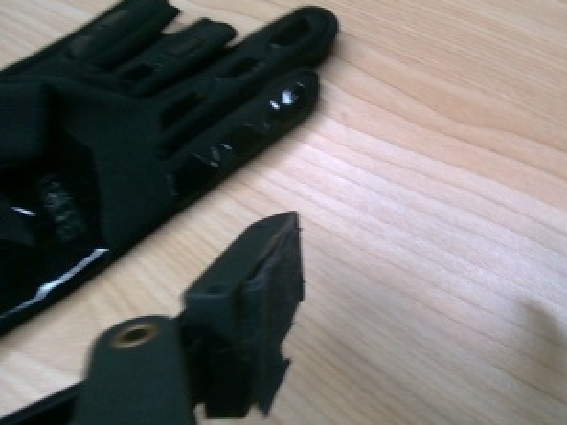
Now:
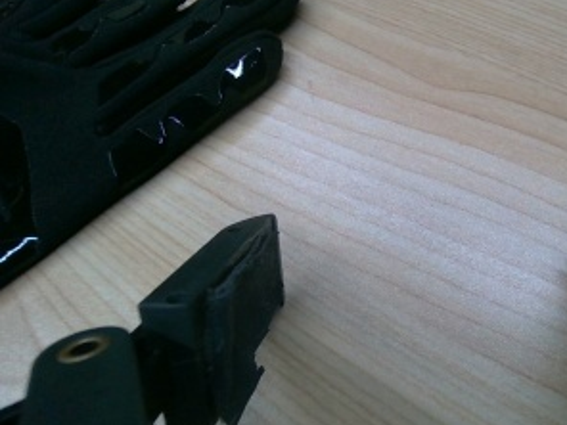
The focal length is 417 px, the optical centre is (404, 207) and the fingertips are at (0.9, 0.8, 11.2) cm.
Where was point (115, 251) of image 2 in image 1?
[171, 262]
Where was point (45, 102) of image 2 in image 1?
[114, 128]
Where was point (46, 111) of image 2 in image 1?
[115, 136]
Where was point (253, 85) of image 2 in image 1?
[294, 115]
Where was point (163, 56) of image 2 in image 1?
[218, 89]
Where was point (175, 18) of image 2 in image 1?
[225, 54]
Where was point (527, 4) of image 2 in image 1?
[542, 48]
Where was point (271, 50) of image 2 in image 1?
[311, 86]
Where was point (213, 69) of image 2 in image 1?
[260, 102]
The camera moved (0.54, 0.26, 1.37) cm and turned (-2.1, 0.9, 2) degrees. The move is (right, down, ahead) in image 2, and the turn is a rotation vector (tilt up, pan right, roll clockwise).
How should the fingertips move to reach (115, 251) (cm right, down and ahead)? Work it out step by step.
Match in image 1: (171, 262)
Lens distortion: small
Corrected for the turn = (171, 262) rotated by (2.1, -0.9, -2) degrees = (165, 255)
Parallax in x = 165 − 115 = 50 px
Pixels from centre = 165 − 404 = -239 px
Depth = (focal length × move right − pixels from centre × move ahead) / parallax = (417 × 0.54 − (-239) × 1.37) / 50 = (225.18 − (-327.43)) / 50 = 552.61 / 50 = 11.1 cm
Right of the camera = (x − centre x) × depth / focal length = (115 − 404) × 11.1 / 417 = -7.7 cm
Down from the camera = (y − centre y) × depth / focal length = (251 − 207) × 11.1 / 417 = 1.2 cm
From the fingertips = (right, down, depth) − fingertips = (-7.7, 1.2, 11.1) − (0.9, 0.8, 11.2) = (-8.6, 0.4, -0.1) cm
Is that point where the fingertips would close? no
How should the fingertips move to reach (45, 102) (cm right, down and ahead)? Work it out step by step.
Match in image 1: (114, 128)
Lens distortion: small
Corrected for the turn = (114, 128) rotated by (2.1, -0.9, -2) degrees = (99, 122)
Parallax in x = 99 − 45 = 54 px
Pixels from centre = 99 − 404 = -305 px
Depth = (focal length × move right − pixels from centre × move ahead) / parallax = (417 × 0.54 − (-305) × 1.37) / 54 = (225.18 − (-417.85)) / 54 = 643.03 / 54 = 11.9 cm
Right of the camera ≈ -10.4 cm
Down from the camera ≈ -3.0 cm
From the fingertips = (right, down, depth) − fingertips = (-10.4, -3.0, 11.9) − (0.9, 0.8, 11.2) = (-11.3, -3.8, 0.7) cm
Is that point where the fingertips would close? no
